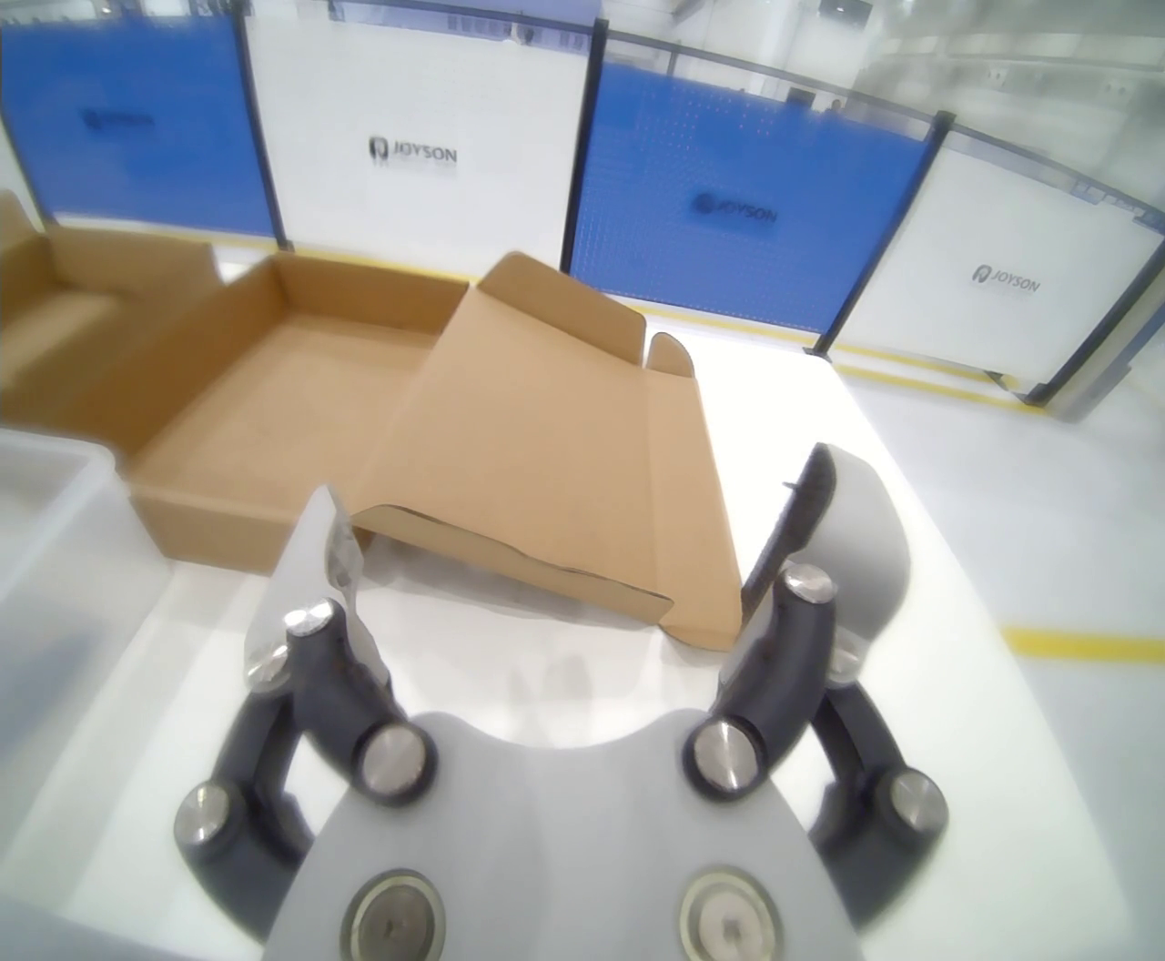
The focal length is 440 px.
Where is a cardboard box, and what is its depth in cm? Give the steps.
Position in the image: (499, 425)
Endpoints: (110, 366), (714, 468)
Apparent size = √((714 − 110)² + (468 − 366)²) = 613 px
Physical size ≈ 48.4 cm
Distance from the camera = focal length × physical size ÷ apparent size = 440 × 48.4 ÷ 613 = 34.7 cm
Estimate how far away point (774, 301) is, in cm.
233.6
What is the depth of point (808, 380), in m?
0.55
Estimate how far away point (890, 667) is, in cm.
29.2
